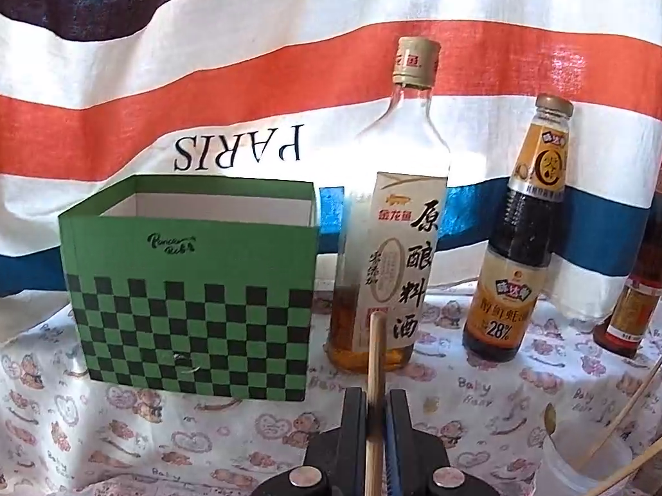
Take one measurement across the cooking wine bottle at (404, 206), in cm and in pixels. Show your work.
True size ≈ 7.1 cm
Endpoints: (344, 199), (443, 212)
Size in the image = √((443 − 344)² + (212 − 199)²) = 100 px
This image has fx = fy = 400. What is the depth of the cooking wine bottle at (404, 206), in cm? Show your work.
Distance from the camera = focal length × true size / size in the image = 400 × 7.1 / 100 = 28.4 cm
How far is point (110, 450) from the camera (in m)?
0.297
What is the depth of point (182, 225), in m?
0.204
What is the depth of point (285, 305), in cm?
23.8
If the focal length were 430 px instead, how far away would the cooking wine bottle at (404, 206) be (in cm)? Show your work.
Distance from the camera = focal length × true size / size in the image = 430 × 7.1 / 100 = 30.5 cm
